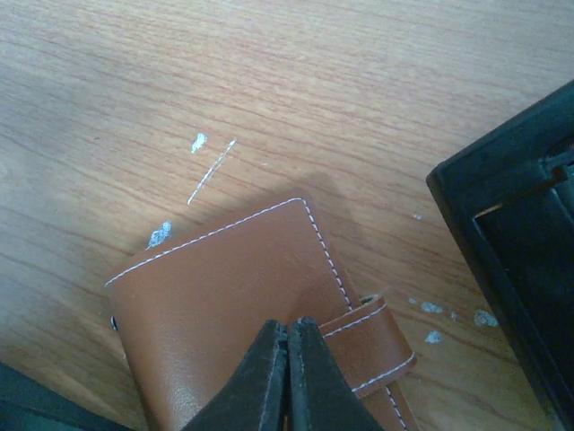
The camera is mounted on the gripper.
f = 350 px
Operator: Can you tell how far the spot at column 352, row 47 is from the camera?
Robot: 5.2 inches
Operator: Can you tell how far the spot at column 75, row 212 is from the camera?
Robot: 5.5 inches
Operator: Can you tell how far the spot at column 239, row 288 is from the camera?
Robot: 4.5 inches
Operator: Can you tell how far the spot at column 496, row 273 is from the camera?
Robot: 3.2 inches
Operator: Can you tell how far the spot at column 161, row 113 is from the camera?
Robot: 5.5 inches
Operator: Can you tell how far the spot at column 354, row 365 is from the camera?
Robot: 4.1 inches
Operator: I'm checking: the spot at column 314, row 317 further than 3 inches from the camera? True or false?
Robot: True
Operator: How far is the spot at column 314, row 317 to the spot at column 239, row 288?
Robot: 1.0 inches
